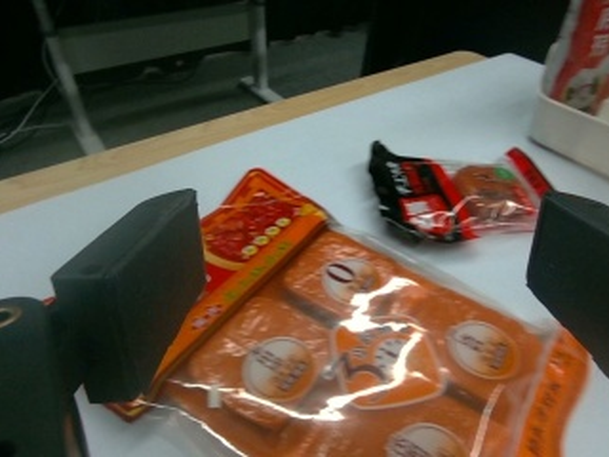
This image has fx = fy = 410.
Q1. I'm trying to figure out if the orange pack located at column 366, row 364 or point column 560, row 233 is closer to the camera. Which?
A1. Point column 560, row 233

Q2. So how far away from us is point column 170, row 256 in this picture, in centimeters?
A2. 8.2 cm

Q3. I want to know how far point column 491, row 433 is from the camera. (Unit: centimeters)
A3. 18.3 cm

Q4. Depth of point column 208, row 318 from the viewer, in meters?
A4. 0.231 m

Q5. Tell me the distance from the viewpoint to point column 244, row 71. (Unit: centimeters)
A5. 210.9 cm

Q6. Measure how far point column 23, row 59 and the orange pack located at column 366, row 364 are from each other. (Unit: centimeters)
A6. 203.4 cm

